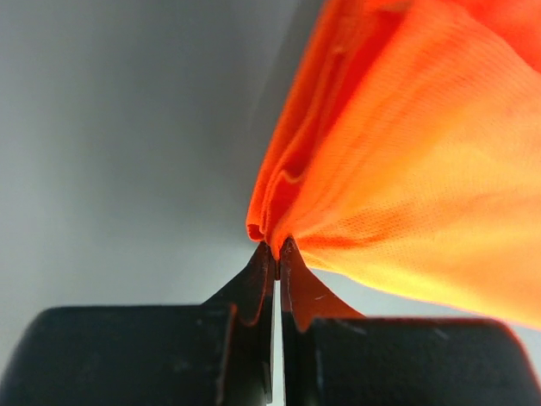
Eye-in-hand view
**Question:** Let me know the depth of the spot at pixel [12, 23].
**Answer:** Approximately 9.3 cm

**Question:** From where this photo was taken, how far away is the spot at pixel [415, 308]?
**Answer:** Approximately 19.9 cm

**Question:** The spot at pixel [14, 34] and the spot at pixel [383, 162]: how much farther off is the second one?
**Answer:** Approximately 3.6 cm

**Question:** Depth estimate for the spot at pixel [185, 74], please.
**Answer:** Approximately 10.3 cm

